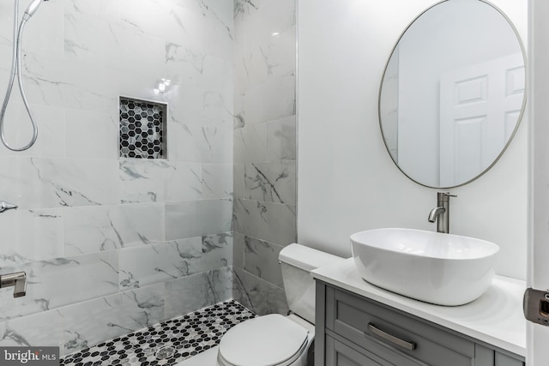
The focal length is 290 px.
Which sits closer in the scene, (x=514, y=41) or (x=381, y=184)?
(x=514, y=41)

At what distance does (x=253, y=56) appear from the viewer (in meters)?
2.27

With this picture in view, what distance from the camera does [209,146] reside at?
238 centimetres

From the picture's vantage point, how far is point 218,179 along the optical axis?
7.99 ft

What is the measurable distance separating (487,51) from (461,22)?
167 mm

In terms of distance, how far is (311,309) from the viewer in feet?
5.02

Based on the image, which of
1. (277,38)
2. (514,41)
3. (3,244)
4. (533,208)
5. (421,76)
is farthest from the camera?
(277,38)

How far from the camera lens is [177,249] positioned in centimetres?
222

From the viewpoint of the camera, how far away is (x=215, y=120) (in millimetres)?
2404

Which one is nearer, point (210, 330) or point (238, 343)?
point (238, 343)

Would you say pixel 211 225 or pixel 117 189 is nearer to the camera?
pixel 117 189

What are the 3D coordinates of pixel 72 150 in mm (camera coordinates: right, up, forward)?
(-1252, 202, 1787)

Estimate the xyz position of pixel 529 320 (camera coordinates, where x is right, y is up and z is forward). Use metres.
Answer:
(0.47, -0.26, 0.54)

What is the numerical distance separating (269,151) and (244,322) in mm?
1156

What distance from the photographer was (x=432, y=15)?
1.22m

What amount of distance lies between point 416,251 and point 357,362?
47cm

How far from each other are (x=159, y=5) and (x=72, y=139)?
1.14 meters

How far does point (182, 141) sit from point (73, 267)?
3.56 feet

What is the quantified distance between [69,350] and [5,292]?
0.52 metres

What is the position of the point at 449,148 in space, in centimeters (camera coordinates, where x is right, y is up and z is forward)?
(72, 14, 118)

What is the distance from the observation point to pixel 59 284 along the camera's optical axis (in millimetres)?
1762

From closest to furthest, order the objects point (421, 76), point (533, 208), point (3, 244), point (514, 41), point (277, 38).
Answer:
point (533, 208) → point (514, 41) → point (421, 76) → point (3, 244) → point (277, 38)

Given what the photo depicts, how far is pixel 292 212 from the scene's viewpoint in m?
1.96
